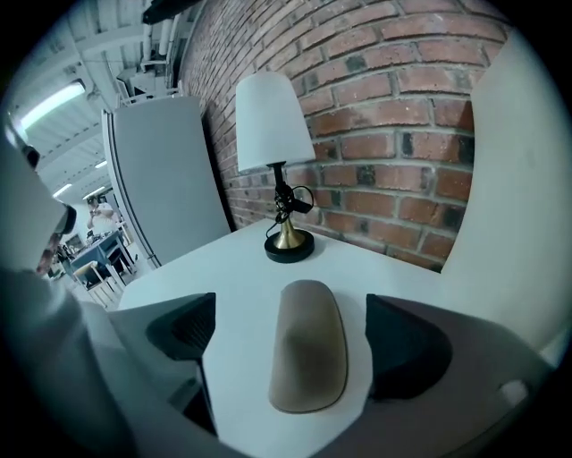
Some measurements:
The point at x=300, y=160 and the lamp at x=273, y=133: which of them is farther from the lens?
The point at x=300, y=160, by depth.
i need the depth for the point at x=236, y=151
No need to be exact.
Roughly 22 in from the viewpoint.
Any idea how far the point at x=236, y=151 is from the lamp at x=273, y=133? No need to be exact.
Estimated: 19 in.
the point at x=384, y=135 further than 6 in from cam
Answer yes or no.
yes
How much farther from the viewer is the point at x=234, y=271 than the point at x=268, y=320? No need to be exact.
The point at x=234, y=271 is 5 in farther back.
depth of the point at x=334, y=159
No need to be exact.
It's roughly 11 in from the lens.
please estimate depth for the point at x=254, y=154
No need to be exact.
I'd say 8 in.
